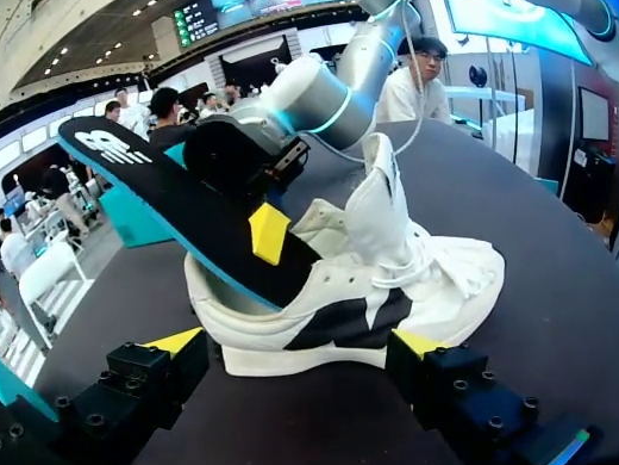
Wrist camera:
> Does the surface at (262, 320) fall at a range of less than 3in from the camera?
No
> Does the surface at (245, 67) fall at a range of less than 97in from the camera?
No
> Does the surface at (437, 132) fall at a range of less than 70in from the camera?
Yes
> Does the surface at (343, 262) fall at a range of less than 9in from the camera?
Yes
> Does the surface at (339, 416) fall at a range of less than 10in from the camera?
Yes
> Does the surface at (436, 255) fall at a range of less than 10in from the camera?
Yes
